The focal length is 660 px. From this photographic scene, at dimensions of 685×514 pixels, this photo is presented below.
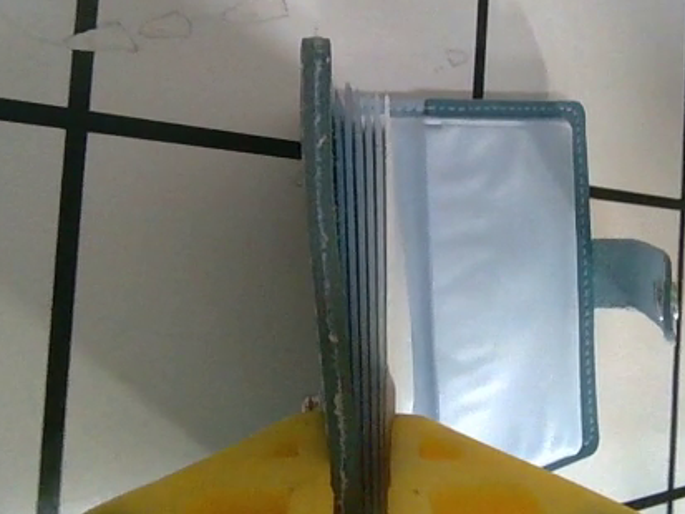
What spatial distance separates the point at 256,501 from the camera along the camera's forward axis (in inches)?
2.87

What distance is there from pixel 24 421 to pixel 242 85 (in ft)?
0.25

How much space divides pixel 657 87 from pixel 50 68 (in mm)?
189

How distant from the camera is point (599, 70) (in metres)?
0.20

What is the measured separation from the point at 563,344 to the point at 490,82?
0.250 feet

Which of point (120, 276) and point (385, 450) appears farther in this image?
point (120, 276)

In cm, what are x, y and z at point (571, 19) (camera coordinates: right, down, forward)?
(6.8, -7.1, 19.1)

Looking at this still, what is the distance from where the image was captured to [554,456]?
0.19m

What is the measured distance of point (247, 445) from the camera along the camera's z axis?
0.08 meters

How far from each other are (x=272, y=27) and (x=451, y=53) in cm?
5.1

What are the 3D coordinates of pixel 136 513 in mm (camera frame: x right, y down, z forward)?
(-21, 26, 67)

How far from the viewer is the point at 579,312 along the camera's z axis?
0.626 ft

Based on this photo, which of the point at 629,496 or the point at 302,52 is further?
the point at 629,496

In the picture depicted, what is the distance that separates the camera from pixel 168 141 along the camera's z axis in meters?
0.13

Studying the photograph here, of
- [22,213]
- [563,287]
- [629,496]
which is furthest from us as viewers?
[629,496]

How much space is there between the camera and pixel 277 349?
145 mm

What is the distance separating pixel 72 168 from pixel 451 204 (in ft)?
0.30

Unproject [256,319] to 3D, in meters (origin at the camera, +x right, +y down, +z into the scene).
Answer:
(-0.018, 0.013, 0.142)

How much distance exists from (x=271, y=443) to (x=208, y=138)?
0.07 m

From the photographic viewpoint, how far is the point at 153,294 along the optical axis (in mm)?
129

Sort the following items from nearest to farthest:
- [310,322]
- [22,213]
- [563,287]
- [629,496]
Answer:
1. [22,213]
2. [310,322]
3. [563,287]
4. [629,496]

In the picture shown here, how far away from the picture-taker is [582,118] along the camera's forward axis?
0.19 m

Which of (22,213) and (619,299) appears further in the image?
(619,299)
